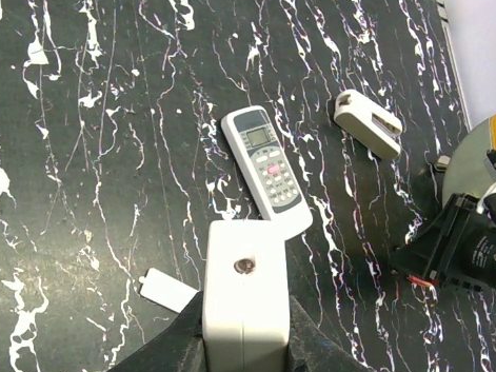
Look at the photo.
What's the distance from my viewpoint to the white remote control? 440 mm.
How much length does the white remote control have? 132 mm.
